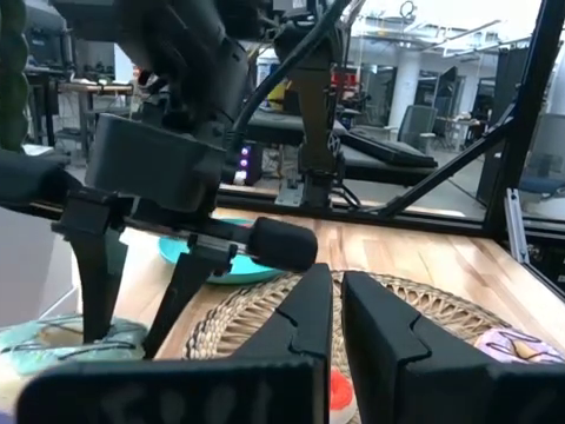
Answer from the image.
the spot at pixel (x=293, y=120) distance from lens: 29.4in
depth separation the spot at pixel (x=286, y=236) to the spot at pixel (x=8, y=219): 1.7in
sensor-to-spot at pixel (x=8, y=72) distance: 10.7in
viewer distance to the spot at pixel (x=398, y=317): 2.8in
